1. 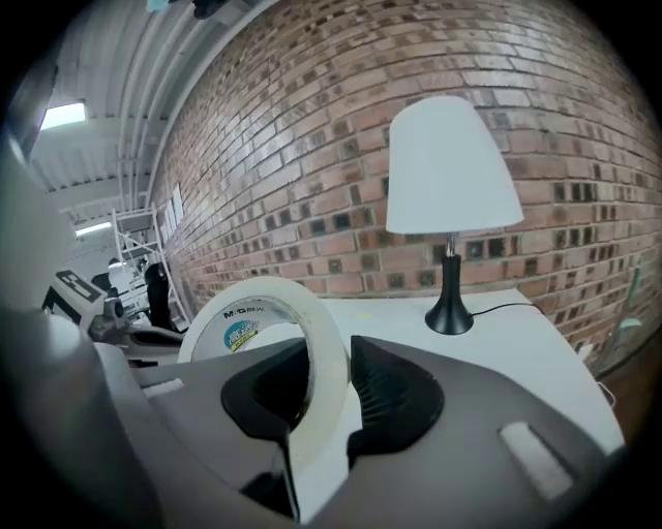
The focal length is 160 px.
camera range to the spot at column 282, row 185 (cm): 44.5
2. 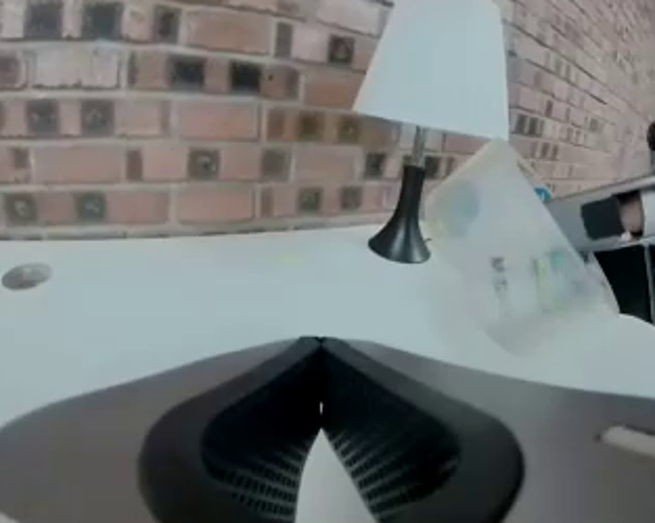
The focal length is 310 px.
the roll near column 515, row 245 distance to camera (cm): 12.8
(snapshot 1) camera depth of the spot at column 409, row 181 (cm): 17.1
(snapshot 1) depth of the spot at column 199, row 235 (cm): 79.1
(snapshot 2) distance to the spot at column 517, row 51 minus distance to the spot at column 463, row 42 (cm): 27.2
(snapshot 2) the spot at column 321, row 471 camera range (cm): 19.0
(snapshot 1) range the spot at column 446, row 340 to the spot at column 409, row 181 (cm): 26.0
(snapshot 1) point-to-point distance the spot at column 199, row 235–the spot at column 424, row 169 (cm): 113.1
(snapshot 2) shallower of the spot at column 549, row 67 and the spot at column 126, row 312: spot at column 126, row 312
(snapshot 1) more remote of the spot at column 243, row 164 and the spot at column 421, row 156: spot at column 243, row 164
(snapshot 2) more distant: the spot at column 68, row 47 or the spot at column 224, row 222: spot at column 224, row 222
